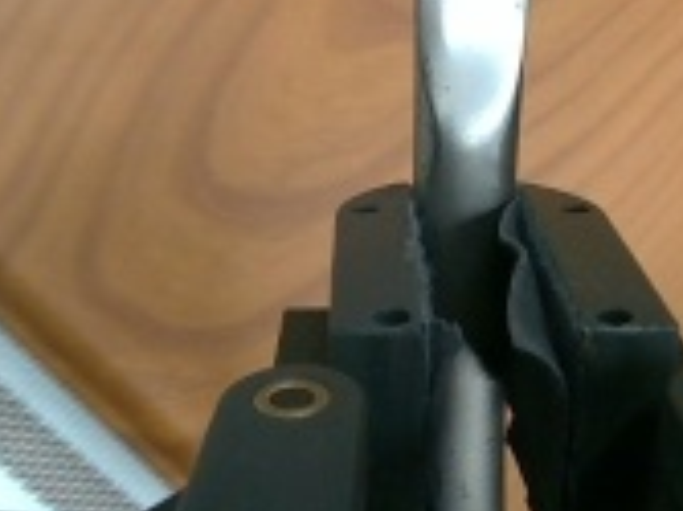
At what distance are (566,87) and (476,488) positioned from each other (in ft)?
0.45

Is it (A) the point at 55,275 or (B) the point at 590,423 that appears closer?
(B) the point at 590,423

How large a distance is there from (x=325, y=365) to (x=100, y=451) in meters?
0.11

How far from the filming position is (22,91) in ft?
0.58

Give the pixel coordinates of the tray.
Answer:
(47,63)

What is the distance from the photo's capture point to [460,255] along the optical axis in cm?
10.3

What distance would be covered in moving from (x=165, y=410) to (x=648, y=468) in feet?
0.39

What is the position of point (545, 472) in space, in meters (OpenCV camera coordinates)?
(0.020, 0.021, 0.085)

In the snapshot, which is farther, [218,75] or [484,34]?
[218,75]

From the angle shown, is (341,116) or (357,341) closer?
(357,341)

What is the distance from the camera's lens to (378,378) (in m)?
0.08

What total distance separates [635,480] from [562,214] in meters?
0.03

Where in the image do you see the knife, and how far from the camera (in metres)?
(472, 124), 0.099 metres

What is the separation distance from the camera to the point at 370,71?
0.650 feet

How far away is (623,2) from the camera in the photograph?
219 mm

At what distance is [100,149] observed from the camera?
18.1 centimetres

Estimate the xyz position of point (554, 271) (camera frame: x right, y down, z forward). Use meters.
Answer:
(0.022, 0.002, 0.091)

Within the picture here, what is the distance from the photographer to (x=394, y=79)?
20.0 centimetres

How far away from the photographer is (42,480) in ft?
0.58
